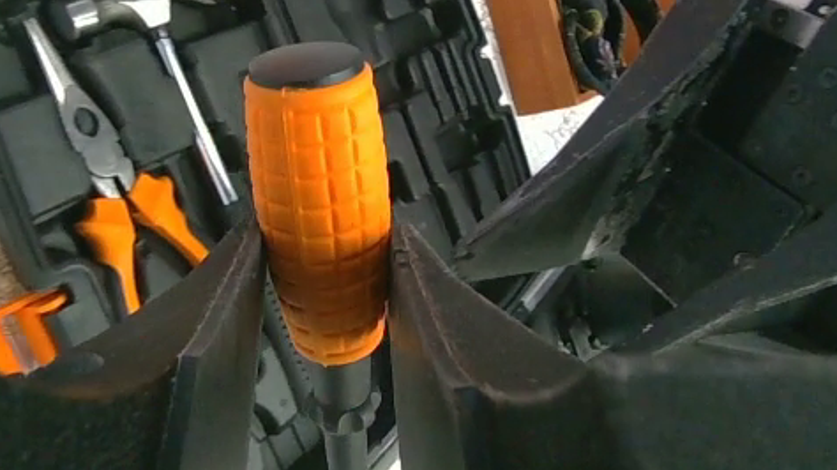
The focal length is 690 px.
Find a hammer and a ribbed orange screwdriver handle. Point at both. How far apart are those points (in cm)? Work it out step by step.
Hammer: pixel (138, 0), depth: about 28.0 cm
Ribbed orange screwdriver handle: pixel (315, 133), depth: about 11.7 cm
Gap across the image: about 9.7 cm
Depth gap = 28.0 - 11.7 = 16.3 cm
Distance = sqrt(gap across the image^2 + depth gap^2) = sqrt(9.7^2 + 16.3^2) = 19.0 cm
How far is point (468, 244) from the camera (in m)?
0.19
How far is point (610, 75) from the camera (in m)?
0.46
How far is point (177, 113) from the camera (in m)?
0.28
